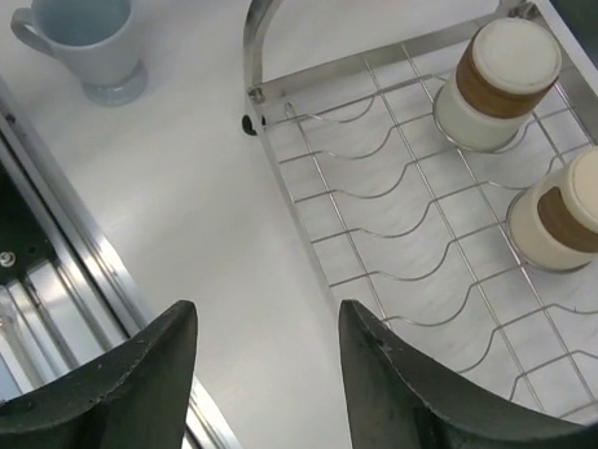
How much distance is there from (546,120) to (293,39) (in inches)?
10.46

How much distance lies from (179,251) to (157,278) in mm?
31

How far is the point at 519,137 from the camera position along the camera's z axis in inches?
19.86

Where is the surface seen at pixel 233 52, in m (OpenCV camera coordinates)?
(-0.068, -0.178, 0.527)

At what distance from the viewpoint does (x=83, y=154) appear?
475mm

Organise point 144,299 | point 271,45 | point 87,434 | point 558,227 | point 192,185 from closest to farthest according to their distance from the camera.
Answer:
1. point 87,434
2. point 558,227
3. point 144,299
4. point 192,185
5. point 271,45

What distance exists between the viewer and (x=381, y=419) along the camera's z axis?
0.091m

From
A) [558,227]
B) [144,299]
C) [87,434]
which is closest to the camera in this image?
[87,434]

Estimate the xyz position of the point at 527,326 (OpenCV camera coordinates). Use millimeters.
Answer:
(197, 89, 441)

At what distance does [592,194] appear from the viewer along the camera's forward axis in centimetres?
34.2

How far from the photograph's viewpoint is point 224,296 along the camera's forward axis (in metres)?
0.434

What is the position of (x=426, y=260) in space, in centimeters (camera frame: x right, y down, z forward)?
(11.4, 3.3, 45.7)

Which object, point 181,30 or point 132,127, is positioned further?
point 181,30

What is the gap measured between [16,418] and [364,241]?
408 millimetres

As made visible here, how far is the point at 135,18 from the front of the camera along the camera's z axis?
0.423m

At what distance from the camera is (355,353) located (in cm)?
12.0

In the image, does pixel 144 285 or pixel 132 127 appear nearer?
pixel 144 285

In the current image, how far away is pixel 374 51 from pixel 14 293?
373 mm

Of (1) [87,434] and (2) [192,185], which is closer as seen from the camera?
(1) [87,434]

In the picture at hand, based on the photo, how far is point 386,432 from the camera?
8.7cm

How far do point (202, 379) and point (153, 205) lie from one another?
163 millimetres

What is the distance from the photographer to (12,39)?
0.516 meters

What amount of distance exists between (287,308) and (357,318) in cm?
31.5
